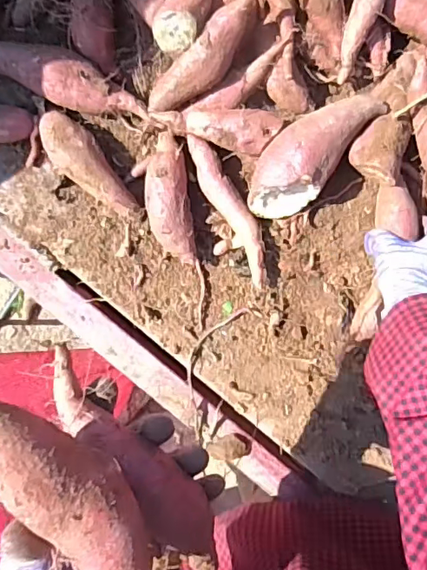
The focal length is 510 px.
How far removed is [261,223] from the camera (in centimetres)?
58.9

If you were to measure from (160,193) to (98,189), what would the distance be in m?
0.074

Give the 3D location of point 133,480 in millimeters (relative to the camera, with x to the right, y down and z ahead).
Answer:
(-47, 117, 317)

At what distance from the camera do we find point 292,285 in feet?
1.937

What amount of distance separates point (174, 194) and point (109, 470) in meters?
0.333

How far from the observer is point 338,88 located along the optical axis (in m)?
0.583

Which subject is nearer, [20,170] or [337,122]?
[337,122]

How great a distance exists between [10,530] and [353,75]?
0.528 metres

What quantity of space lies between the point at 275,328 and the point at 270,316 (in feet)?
0.051

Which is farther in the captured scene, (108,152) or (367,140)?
(108,152)

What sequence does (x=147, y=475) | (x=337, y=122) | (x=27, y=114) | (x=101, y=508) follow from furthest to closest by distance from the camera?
1. (x=27, y=114)
2. (x=337, y=122)
3. (x=147, y=475)
4. (x=101, y=508)

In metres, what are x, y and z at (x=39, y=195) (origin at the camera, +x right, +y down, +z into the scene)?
(-0.200, -0.105, 0.609)

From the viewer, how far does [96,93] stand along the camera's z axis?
56.0cm

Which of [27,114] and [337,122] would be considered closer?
[337,122]

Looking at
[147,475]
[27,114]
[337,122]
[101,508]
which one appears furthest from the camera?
[27,114]

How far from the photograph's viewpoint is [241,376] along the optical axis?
23.65 inches

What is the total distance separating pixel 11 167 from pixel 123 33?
7.96 inches

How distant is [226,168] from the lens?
0.584 metres

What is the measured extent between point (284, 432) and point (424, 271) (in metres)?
0.262

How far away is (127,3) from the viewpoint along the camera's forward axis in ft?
1.834

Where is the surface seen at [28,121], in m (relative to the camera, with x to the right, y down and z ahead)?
(-0.203, -0.183, 0.579)

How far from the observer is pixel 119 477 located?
0.939 ft

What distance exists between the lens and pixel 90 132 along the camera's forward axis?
0.576 m
